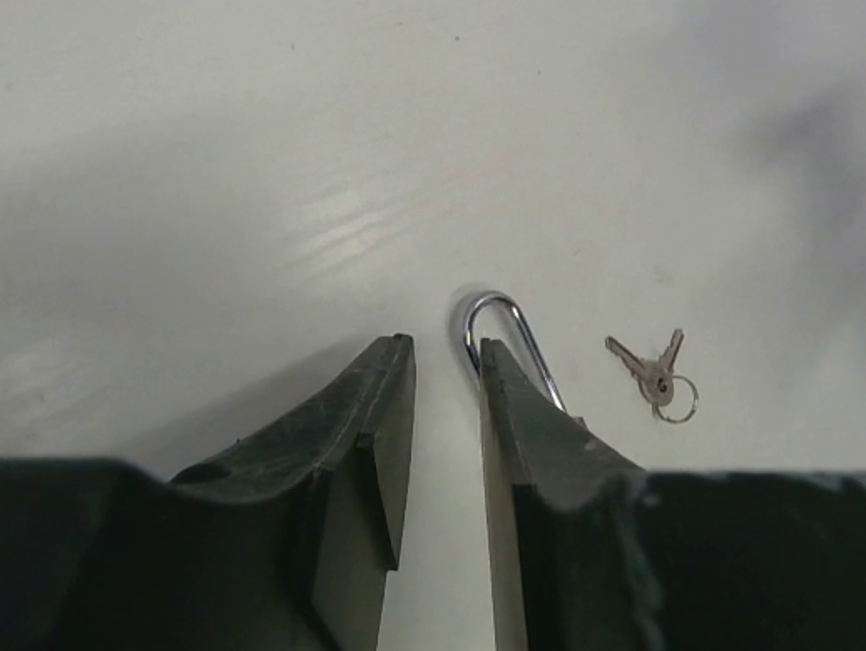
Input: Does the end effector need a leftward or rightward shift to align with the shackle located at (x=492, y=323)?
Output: Right.
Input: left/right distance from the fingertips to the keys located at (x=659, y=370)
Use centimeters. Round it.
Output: Just about 7cm to the right.
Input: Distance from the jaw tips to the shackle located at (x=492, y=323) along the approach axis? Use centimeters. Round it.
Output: Roughly 3cm ahead of the tips.
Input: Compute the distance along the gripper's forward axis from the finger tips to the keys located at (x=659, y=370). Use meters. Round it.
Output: Around 0.04m forward.
